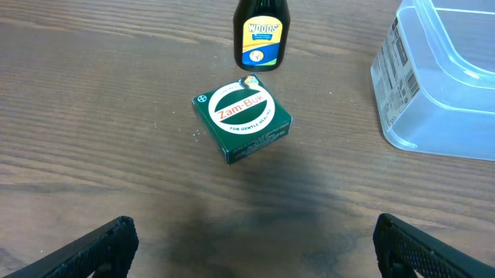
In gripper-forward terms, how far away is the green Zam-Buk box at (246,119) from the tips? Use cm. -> 12.5
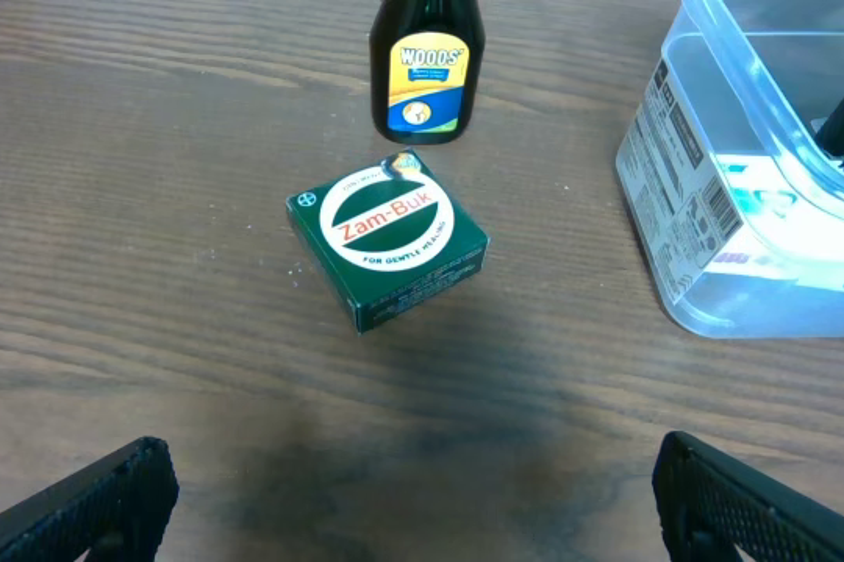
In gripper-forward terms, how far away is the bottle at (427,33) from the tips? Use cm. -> 17.3
